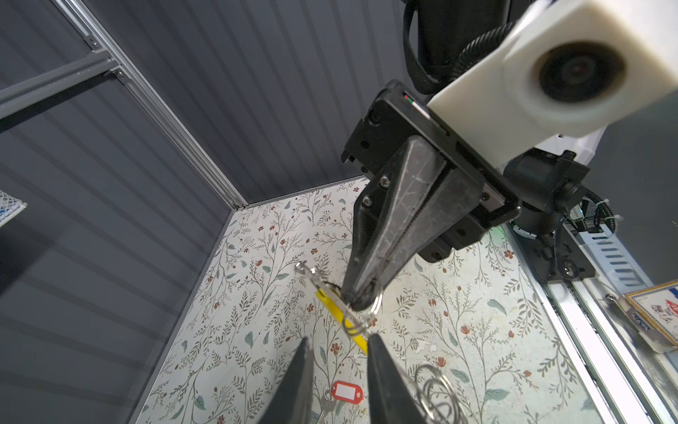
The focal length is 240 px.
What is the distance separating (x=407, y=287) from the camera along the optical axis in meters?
0.426

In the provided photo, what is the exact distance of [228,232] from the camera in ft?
2.390

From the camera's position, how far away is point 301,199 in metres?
0.708

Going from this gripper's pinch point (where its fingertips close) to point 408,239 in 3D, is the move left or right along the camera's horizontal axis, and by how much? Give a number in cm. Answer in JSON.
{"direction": "right", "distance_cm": 3.2}

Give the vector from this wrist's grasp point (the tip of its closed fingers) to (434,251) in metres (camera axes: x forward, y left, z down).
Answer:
(0.072, -0.067, -0.025)

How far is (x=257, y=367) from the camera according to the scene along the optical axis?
0.427 m

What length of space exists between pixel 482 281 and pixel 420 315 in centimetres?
11.3

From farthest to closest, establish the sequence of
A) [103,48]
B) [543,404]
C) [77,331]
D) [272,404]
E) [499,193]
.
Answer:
[103,48] → [77,331] → [543,404] → [499,193] → [272,404]

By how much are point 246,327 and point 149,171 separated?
1.439ft

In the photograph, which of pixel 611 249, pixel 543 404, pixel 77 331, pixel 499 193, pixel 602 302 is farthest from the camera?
pixel 77 331

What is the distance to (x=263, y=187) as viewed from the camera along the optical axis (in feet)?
2.667

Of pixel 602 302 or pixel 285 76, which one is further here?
pixel 285 76

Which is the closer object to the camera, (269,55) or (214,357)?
(214,357)

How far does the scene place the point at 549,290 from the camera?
349 mm

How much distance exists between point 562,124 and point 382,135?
0.076m

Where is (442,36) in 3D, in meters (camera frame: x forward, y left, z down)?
(0.154, -0.067, -0.106)

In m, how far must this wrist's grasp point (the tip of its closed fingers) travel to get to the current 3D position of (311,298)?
0.405

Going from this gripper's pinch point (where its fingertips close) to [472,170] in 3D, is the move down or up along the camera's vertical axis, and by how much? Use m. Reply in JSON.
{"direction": "up", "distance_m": 0.072}

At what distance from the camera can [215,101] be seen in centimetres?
61.9

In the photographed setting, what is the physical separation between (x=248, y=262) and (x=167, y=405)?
288 mm

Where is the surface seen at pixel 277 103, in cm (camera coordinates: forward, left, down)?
(61.0, 15.9, -26.0)

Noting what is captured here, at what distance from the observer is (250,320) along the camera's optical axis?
498mm

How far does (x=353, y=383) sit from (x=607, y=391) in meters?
0.301

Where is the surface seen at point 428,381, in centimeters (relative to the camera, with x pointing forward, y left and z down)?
(32.7, -12.2, 21.7)

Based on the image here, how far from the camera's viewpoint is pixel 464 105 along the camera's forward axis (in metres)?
0.121

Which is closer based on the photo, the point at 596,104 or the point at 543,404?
the point at 596,104

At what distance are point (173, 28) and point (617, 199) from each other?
2.961ft
